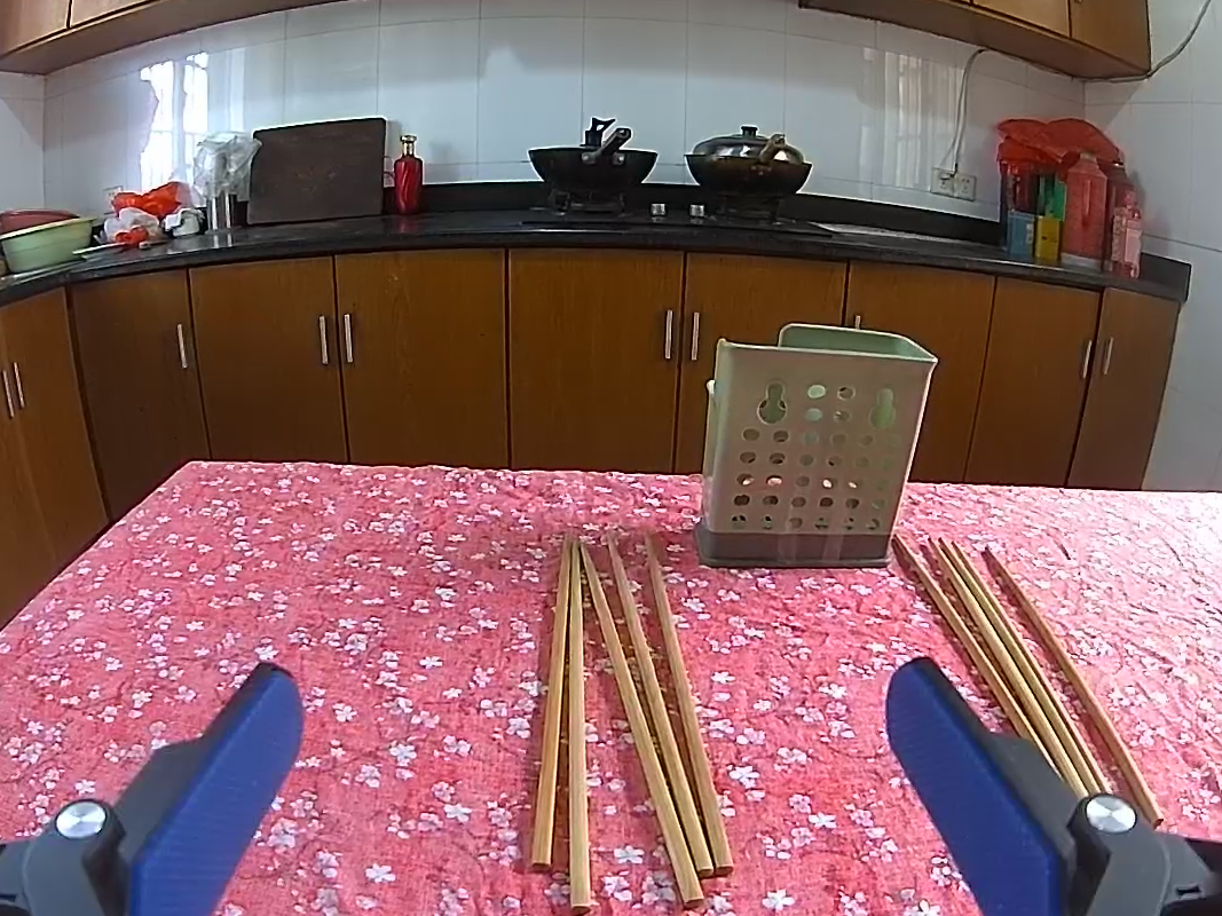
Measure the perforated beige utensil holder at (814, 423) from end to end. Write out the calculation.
True size ~ 15.7 cm
Endpoints: (807, 566), (826, 326)
Size in the image = sqrt((826 - 807)**2 + (566 - 326)**2) = 241 px
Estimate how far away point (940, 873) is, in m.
0.220
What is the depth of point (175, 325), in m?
1.441
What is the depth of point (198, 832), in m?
0.071
